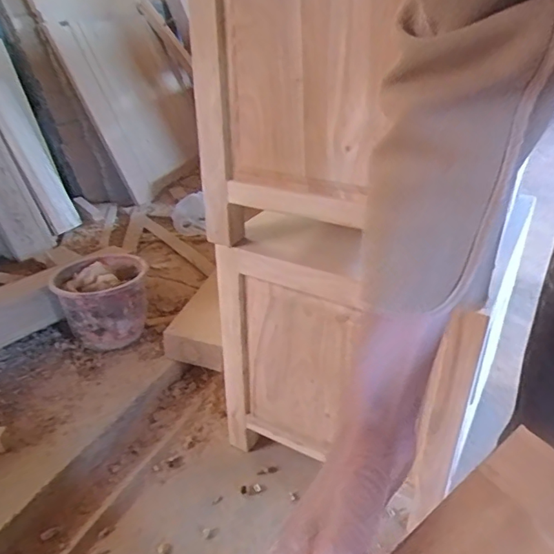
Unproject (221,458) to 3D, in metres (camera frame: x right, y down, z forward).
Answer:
(-0.116, 0.382, 1.062)

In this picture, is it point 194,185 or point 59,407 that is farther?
point 194,185

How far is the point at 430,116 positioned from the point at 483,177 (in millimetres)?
44

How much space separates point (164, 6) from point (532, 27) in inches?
94.52

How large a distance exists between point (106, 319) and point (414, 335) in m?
0.988

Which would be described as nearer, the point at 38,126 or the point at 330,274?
the point at 330,274

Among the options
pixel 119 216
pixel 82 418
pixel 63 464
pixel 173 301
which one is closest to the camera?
pixel 63 464

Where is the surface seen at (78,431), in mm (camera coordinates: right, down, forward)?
(-402, 313, 1020)

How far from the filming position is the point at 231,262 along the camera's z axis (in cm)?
84.6

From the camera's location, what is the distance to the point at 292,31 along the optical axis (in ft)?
2.009

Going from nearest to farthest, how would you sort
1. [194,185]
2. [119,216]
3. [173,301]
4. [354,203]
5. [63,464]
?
1. [354,203]
2. [63,464]
3. [173,301]
4. [119,216]
5. [194,185]

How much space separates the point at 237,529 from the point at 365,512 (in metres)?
0.737

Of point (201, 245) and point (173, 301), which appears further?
point (201, 245)

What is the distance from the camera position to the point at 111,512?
3.091ft

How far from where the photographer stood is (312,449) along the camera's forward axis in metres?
0.937

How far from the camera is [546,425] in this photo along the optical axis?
1.511ft

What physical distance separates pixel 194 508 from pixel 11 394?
48.5 centimetres

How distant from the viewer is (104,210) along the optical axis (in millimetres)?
1978

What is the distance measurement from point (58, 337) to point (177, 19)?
65.96 inches

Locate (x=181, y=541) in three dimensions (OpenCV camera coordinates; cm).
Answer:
(-17.1, 47.5, 90.5)

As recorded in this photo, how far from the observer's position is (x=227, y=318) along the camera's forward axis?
896 mm

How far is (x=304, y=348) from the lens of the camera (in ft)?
2.778

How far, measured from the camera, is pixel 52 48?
1855 mm
